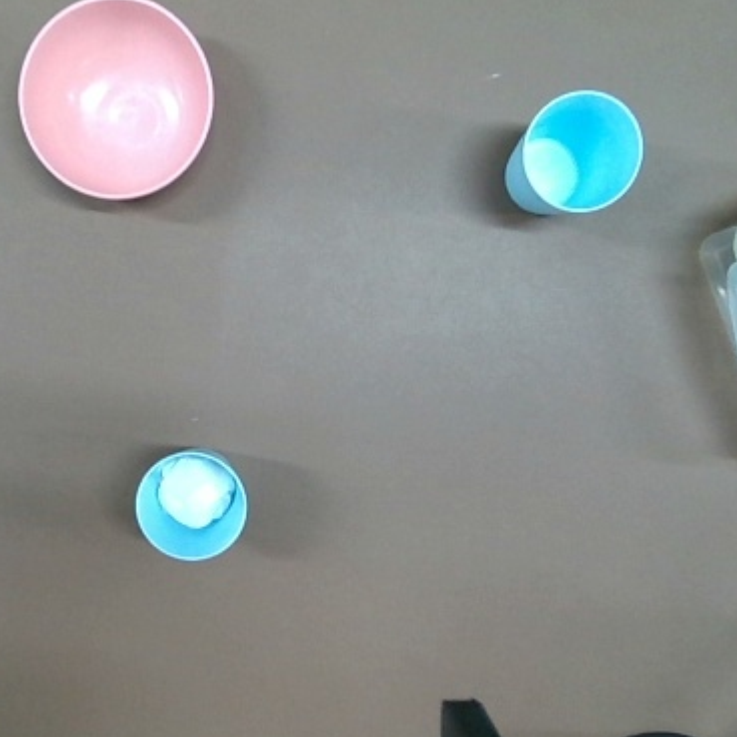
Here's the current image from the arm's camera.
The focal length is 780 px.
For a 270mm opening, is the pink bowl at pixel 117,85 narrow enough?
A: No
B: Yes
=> B
